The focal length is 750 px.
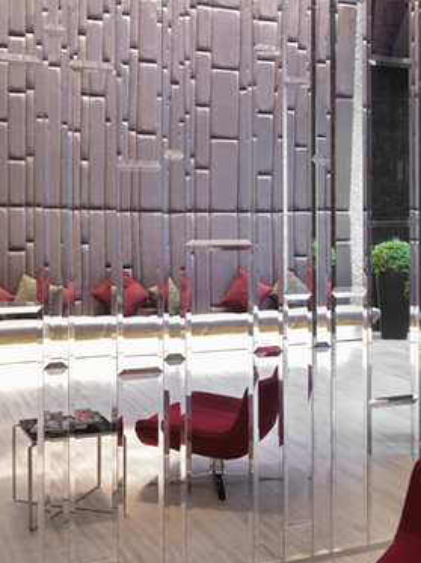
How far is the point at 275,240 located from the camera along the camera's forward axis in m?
3.15

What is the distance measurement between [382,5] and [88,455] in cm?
230

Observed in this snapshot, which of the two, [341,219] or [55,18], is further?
[341,219]

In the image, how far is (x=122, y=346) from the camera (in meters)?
2.93

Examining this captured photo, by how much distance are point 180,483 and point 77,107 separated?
1536 millimetres

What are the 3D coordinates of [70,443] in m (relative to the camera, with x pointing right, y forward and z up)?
(-0.54, 2.88, -0.62)

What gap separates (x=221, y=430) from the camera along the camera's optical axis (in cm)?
308

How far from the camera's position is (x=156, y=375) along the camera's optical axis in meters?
2.99

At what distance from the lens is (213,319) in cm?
307

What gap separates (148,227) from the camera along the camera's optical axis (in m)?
2.93

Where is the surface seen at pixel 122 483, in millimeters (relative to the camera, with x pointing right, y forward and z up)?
(-341, 2939, -790)

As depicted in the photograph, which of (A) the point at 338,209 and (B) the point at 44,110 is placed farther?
(A) the point at 338,209

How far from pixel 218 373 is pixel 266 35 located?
1.41 m

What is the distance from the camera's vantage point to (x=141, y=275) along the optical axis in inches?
115

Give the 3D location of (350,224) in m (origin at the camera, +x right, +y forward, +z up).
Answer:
(0.62, 3.29, 0.25)

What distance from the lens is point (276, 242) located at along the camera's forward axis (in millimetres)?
3155

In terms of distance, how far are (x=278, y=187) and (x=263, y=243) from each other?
25 cm

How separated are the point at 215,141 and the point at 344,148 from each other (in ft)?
2.03

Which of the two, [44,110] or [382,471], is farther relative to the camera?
[382,471]

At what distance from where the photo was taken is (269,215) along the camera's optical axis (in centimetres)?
314

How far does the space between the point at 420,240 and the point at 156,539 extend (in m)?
1.74
